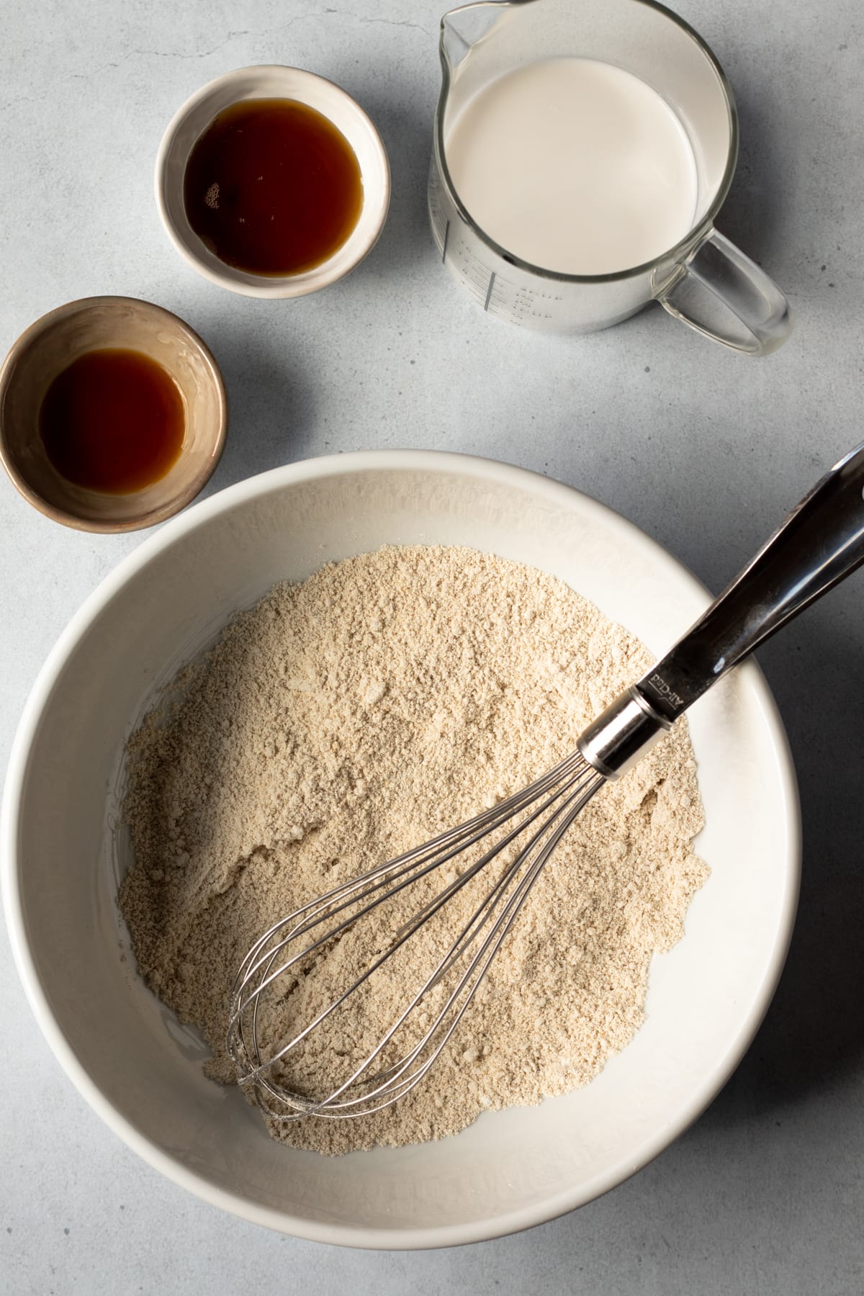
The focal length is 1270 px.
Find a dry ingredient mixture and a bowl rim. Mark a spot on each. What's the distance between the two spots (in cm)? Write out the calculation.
Dry ingredient mixture: pixel (374, 785), depth: about 40.9 cm
Bowl rim: pixel (228, 271), depth: about 42.1 cm
Gap across the image: about 17.6 cm
Depth gap = 42.1 - 40.9 = 1.2 cm
Straight-line distance = sqrt(gap across the image^2 + depth gap^2) = sqrt(17.6^2 + 1.2^2) = 17.6 cm
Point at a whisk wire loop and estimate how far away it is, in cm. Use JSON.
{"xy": [379, 892], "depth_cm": 40.7}
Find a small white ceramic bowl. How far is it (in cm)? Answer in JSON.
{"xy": [272, 90], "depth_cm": 42.5}
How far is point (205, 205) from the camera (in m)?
0.428
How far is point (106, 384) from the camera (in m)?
0.429
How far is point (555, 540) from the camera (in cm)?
40.7
